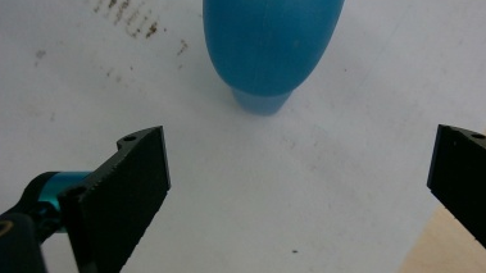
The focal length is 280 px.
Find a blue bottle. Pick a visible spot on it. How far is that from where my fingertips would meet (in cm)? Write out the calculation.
Where the fingertips would meet: at (289, 135), depth: about 11.2 cm
Blue bottle: at (272, 4), depth: about 8.5 cm
Ahead = object depth - fingertip depth = 8.5 - 11.2 = -2.7 cm
Right of the fingertips: about -0.7 cm
Down from the fingertips: about -4.1 cm
Straight-line distance = sqrt(ahead^2 + right^2 + down^2) = sqrt((-2.7)^2 + (-0.7)^2 + (-4.1)^2) = 5.0 cm
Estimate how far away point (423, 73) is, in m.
0.262
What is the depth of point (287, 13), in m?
0.086
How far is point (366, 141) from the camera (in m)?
0.258
